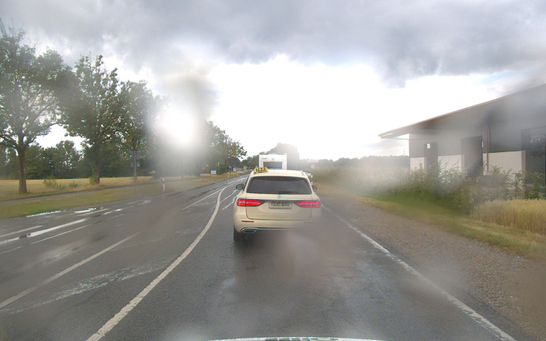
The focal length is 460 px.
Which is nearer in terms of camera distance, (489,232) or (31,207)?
(489,232)

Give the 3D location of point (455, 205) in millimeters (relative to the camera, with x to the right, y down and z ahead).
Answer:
(7378, 1509, 19032)

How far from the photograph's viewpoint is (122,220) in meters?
14.0

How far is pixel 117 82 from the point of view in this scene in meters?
45.1

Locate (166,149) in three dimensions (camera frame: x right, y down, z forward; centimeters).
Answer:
(-1628, -252, 6730)

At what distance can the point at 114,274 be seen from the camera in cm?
669

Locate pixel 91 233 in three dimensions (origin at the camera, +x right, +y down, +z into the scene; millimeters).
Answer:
(-4501, 1524, 11138)

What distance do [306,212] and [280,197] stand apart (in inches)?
22.1

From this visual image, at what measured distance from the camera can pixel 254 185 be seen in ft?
28.5

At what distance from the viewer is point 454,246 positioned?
976 cm

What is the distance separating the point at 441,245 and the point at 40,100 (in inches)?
1384

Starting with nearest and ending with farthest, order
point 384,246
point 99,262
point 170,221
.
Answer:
point 99,262
point 384,246
point 170,221

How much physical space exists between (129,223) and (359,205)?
418 inches

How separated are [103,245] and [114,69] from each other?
38554 mm

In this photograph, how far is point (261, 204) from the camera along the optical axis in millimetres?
8678

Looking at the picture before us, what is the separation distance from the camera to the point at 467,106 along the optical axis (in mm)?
44306

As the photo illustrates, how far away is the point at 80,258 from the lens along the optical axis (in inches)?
318

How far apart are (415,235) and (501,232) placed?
2016 millimetres

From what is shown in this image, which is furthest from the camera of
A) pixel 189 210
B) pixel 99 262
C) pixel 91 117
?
pixel 91 117

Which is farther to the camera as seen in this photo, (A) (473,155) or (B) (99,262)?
(A) (473,155)

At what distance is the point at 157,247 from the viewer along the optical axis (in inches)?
351

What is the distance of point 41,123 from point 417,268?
33059mm

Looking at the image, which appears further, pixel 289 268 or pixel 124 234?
pixel 124 234
